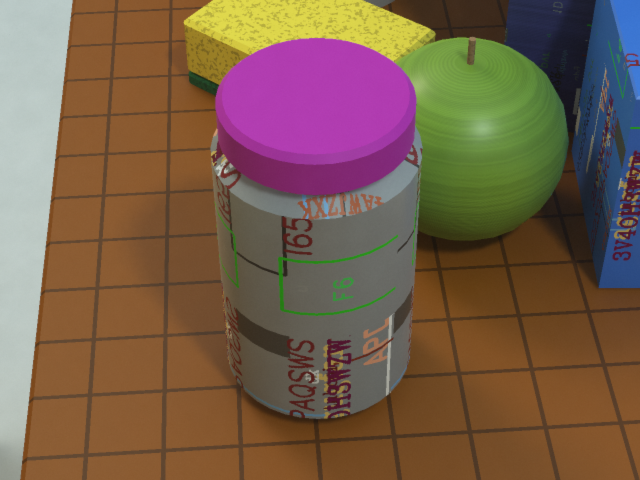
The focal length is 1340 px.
If I'm looking through this camera, how far away is the jar at [317, 224], in m? ~0.376 meters
If I'm looking through this camera, how far away is the spot at pixel [114, 89], in m? ~0.572 meters
If I'm looking through this camera, how far away is the spot at pixel [31, 476], in m? ~0.428 meters
If I'm looking through this camera, how far away is the spot at pixel [628, 2], in m? ~0.461 meters
If I'm looking through this camera, how far away is the spot at pixel [497, 336], in m? ~0.469 meters
If I'm looking through this camera, how far away is the spot at pixel [567, 382], in m? ~0.454 meters
